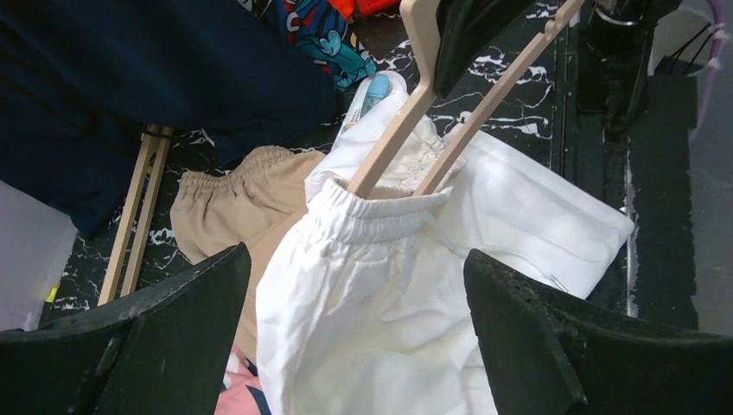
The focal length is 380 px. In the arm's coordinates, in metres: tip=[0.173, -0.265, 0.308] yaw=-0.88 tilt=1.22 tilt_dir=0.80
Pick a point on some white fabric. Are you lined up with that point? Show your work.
White fabric: pixel (389, 320)
Where the gripper would land, going straight down: (415, 299)
Gap right in the image ≈ -0.022 m
Gap up in the image ≈ -0.018 m
Image right, in the arm's axes = (cos(yaw), sin(yaw)) = (cos(-0.88), sin(-0.88)) = (0.637, -0.771)
Image up, in the arm's axes = (-sin(yaw), cos(yaw)) = (0.771, 0.637)
Move = gap right × image right + gap up × image up = -0.022 × (0.637, -0.771) + (-0.018) × (0.771, 0.637) = (-0.028, 0.005) m
New position = tip + move = (0.173, -0.265) + (-0.028, 0.005) = (0.145, -0.260) m
Distance to move = √((-0.028)² + 0.005²) = 0.028 m
Lined up (within 0.02 m)? 0.028 ≥ 0.02, so no
